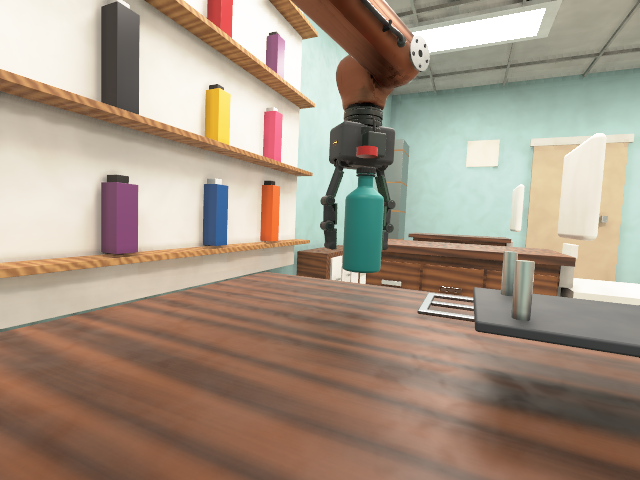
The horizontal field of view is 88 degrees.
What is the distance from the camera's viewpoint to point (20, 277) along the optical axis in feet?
3.882

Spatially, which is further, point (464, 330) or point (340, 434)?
point (464, 330)

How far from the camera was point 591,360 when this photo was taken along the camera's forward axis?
1.128 feet

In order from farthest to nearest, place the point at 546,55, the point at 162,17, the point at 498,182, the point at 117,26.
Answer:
the point at 498,182 → the point at 546,55 → the point at 162,17 → the point at 117,26

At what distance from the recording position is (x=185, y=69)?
1.787 meters

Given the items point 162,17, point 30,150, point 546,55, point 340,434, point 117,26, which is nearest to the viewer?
point 340,434

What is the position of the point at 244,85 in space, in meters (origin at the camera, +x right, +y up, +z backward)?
(-0.509, 1.041, -2.244)

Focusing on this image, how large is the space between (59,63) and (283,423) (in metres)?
1.609

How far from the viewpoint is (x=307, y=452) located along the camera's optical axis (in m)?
0.191

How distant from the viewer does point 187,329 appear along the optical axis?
385mm

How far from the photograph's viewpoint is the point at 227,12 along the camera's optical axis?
6.262ft

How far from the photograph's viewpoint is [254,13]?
2.292m

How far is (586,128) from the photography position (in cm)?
520.8

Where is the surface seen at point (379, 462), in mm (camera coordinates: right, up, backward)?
(33, -124, -186)

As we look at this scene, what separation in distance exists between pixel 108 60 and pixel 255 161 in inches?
40.98

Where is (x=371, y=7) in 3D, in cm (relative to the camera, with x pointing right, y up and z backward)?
(6.0, 27.2, -39.0)

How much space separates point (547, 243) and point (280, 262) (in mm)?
4790

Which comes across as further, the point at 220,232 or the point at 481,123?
the point at 481,123

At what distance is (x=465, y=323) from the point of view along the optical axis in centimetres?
45.4

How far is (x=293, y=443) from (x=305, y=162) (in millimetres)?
3233

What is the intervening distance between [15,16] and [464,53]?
16.741 feet

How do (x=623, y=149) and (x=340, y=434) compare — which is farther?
(x=623, y=149)

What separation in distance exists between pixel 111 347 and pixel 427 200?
635.3cm
